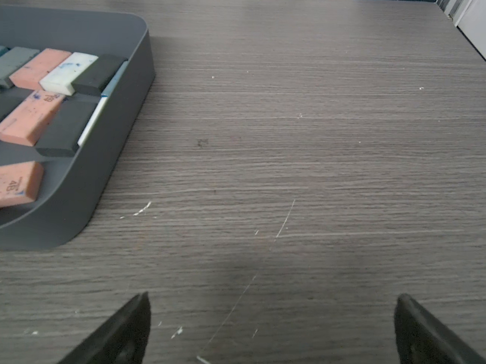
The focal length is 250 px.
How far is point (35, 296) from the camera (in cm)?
13.2
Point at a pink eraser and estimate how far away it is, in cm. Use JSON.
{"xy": [4, 186], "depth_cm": 15.4}
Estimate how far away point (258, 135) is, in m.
0.208
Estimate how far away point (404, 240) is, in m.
0.166
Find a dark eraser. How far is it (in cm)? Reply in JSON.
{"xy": [89, 84], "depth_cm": 20.9}
